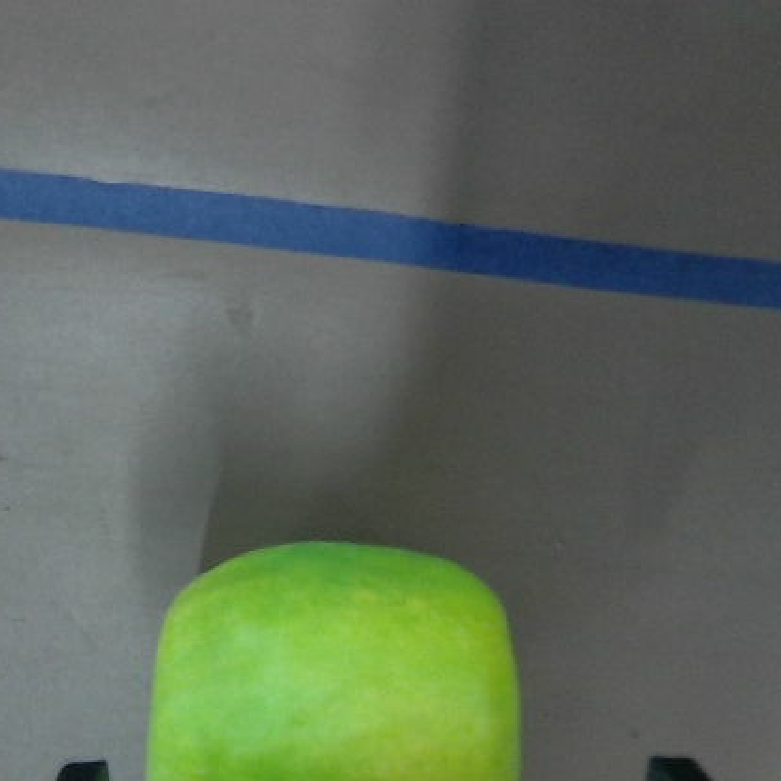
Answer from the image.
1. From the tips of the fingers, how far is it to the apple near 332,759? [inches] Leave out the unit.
0.8
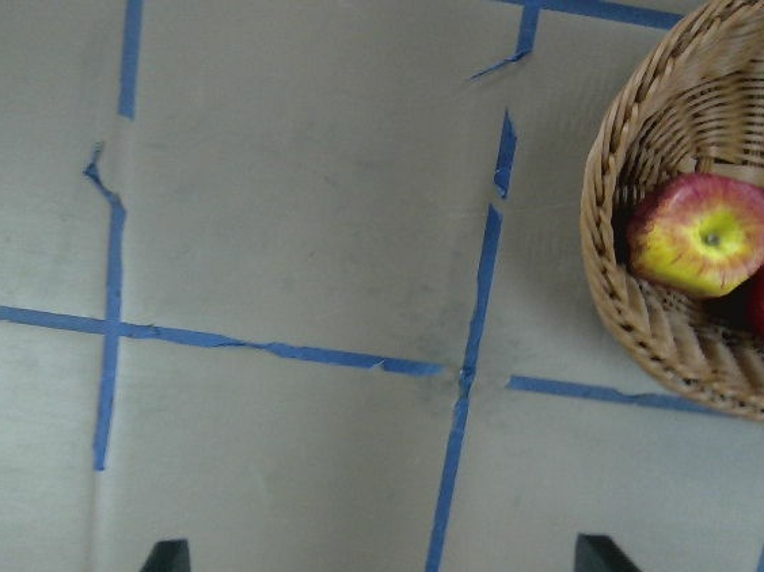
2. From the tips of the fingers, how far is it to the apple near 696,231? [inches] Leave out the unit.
11.7
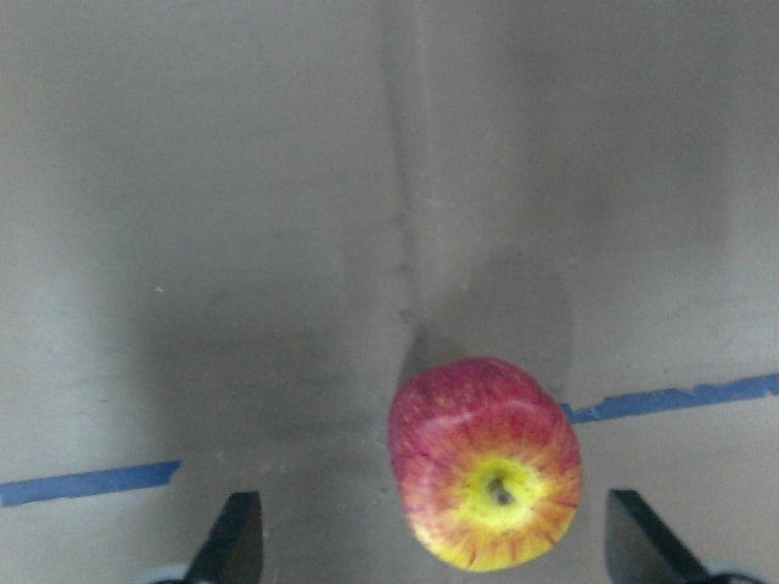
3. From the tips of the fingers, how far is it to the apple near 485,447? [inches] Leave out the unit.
1.1
